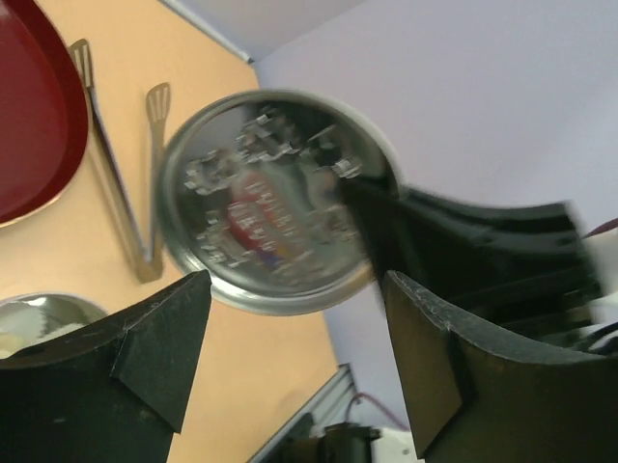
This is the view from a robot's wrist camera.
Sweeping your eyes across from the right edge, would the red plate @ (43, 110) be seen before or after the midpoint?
after
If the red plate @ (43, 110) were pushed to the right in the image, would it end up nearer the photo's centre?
yes
